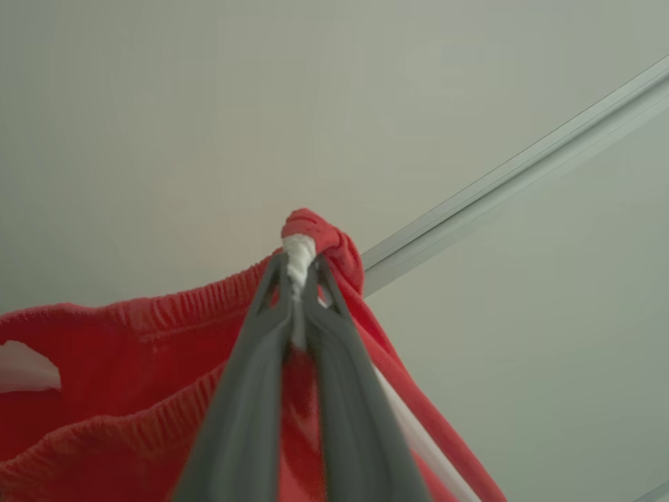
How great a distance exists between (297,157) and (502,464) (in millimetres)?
802

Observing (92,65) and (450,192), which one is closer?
(92,65)

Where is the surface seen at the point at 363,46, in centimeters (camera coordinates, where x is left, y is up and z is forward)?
(-3.7, 26.0, 42.5)

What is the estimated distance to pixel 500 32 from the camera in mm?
457

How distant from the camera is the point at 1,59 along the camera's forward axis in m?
0.34

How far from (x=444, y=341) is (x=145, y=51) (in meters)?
0.63

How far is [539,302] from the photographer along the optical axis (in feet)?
2.09

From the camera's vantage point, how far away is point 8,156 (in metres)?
0.37

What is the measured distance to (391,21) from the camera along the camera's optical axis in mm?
421

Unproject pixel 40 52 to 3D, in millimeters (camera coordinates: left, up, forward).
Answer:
(339, 229, 346)

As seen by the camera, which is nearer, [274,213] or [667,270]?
[274,213]

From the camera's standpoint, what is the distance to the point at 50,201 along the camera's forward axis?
1.319 feet

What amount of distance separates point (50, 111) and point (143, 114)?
10.8cm

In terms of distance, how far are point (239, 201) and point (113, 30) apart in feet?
0.81

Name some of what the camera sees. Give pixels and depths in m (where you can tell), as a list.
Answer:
- metal frame rail (557, 140): 0.535 m
- garment (104, 370)

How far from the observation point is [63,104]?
0.37m

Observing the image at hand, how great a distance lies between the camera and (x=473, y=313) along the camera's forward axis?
2.024 feet

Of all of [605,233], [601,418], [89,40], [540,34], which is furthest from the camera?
[601,418]
